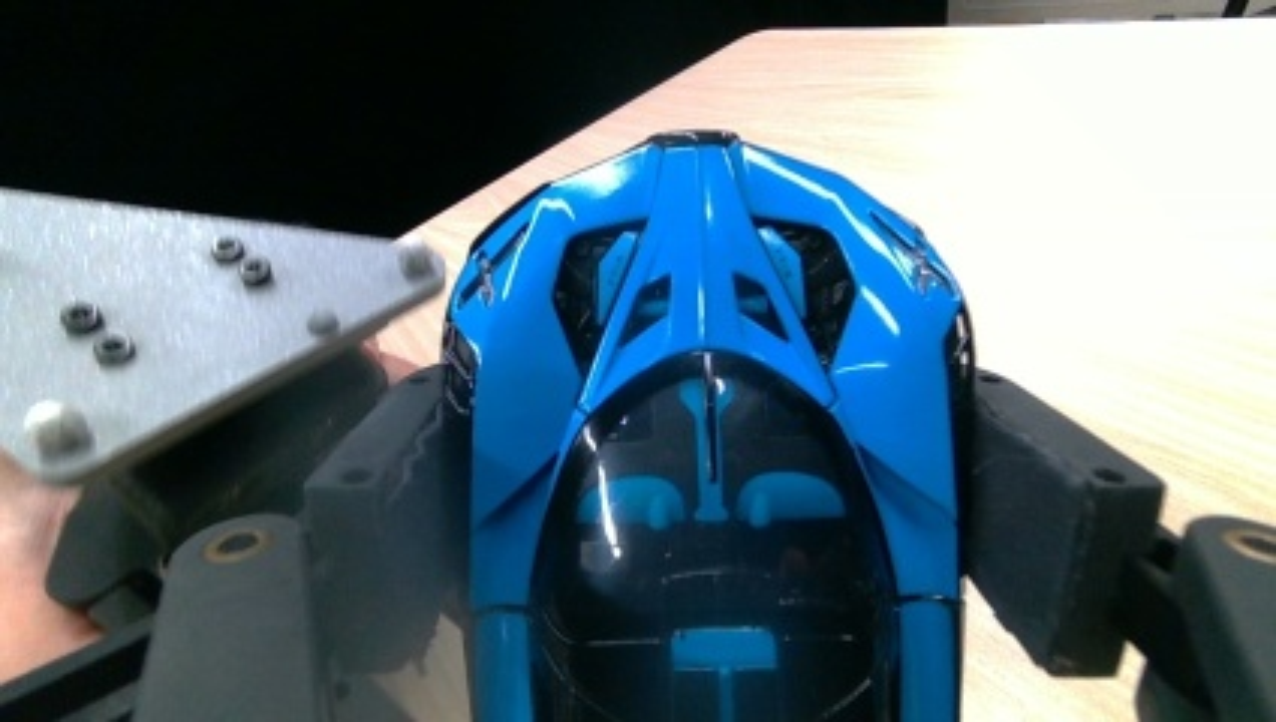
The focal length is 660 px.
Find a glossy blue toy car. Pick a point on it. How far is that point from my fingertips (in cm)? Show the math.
Where the fingertips would meet: at (688, 411), depth: about 11.2 cm
Glossy blue toy car: at (711, 347), depth: about 7.0 cm
Ahead = object depth - fingertip depth = 7.0 - 11.2 = -4.2 cm
Right of the fingertips: about -0.1 cm
Down from the fingertips: about -1.0 cm
Straight-line distance = sqrt(ahead^2 + right^2 + down^2) = sqrt((-4.2)^2 + (-0.1)^2 + (-1.0)^2) = 4.3 cm
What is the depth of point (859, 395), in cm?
7.2
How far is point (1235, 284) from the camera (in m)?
0.23
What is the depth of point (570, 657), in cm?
7.0
